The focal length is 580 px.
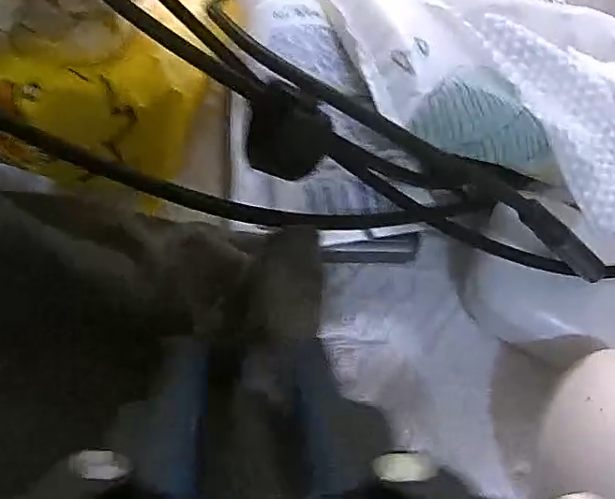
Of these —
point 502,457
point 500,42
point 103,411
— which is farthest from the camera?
point 500,42

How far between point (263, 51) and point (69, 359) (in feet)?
0.305

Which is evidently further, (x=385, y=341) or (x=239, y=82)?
(x=385, y=341)

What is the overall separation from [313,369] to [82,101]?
108mm

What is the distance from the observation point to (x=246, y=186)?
17.1 cm

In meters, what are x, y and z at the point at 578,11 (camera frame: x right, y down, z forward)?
(0.116, -0.097, 0.208)

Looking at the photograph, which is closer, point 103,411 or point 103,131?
point 103,411

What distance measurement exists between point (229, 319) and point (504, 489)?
0.300ft

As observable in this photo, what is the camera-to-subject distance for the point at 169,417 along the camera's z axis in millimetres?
89

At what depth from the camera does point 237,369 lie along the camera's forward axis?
13.0cm

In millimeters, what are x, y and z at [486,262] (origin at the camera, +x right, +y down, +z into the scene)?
(56, 5, 176)

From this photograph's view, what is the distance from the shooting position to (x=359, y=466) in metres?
0.080

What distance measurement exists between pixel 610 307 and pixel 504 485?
0.205 ft

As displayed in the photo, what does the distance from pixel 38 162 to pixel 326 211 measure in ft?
0.295

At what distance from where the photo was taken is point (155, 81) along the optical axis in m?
0.162

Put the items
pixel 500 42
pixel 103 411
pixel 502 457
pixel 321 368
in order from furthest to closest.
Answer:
1. pixel 500 42
2. pixel 502 457
3. pixel 103 411
4. pixel 321 368

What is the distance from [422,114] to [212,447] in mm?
96

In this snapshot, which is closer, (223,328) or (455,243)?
(223,328)

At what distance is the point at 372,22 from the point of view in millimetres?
170

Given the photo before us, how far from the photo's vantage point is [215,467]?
0.117m

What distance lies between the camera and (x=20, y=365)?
132 mm

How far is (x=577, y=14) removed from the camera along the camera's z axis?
0.676ft

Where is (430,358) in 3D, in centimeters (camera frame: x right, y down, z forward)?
(3.7, 3.3, 16.9)
